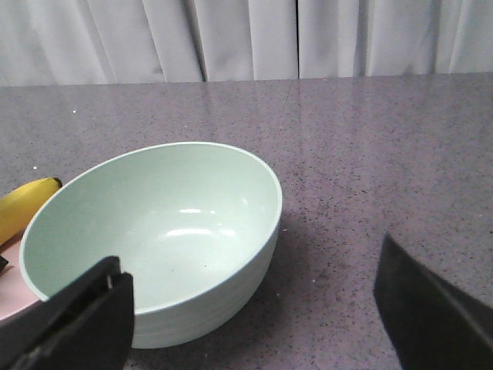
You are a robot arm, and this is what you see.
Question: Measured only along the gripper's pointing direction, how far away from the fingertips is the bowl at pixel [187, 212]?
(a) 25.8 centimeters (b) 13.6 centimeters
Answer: (a)

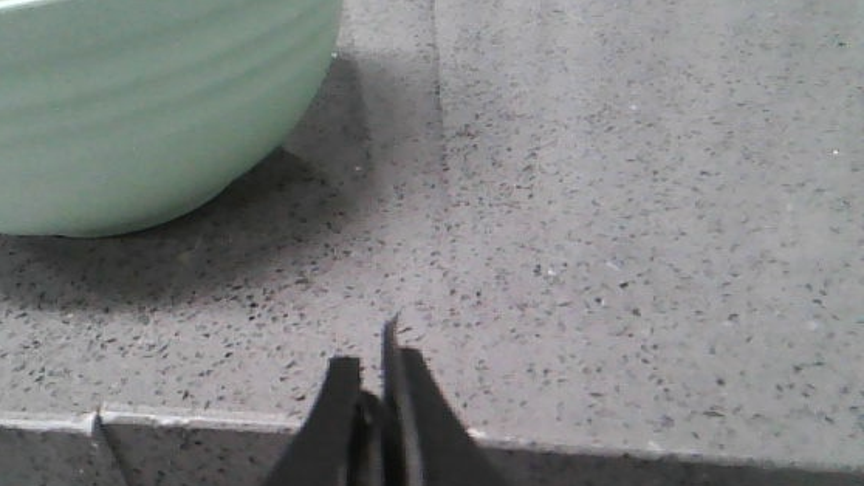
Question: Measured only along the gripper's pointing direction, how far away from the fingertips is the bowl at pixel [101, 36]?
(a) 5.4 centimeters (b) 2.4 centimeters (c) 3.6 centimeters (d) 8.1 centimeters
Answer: (d)

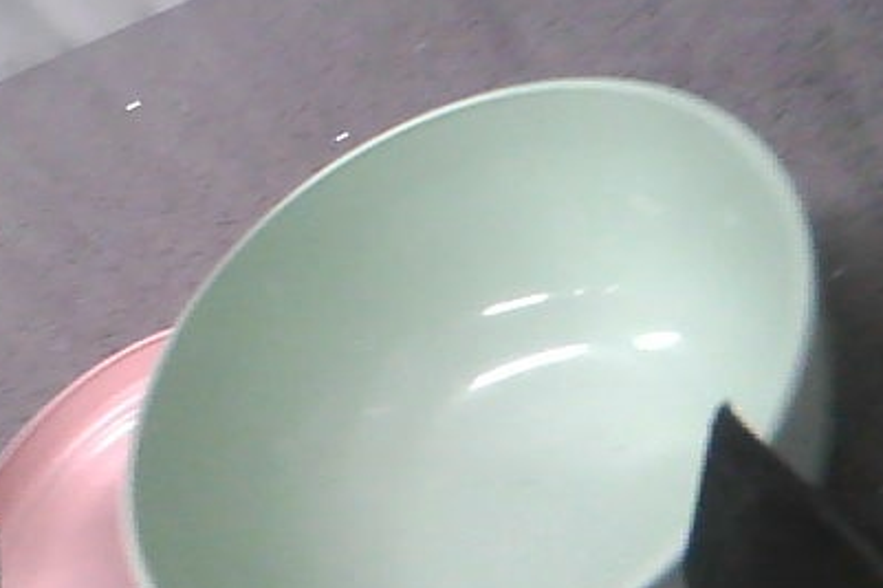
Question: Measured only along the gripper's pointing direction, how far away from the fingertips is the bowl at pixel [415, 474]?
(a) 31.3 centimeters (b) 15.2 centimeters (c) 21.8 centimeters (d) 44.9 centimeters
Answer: (c)

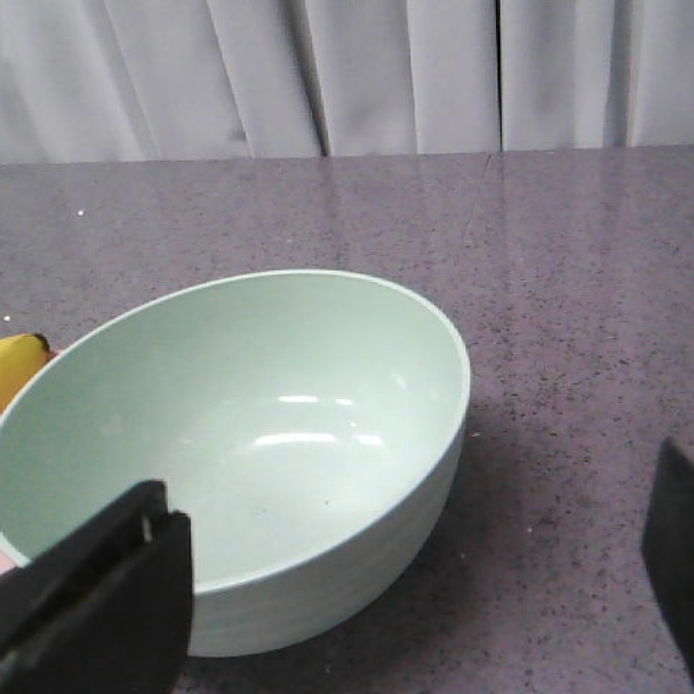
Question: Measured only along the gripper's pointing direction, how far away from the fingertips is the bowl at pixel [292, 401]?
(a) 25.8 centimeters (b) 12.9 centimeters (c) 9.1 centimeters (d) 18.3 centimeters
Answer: (a)

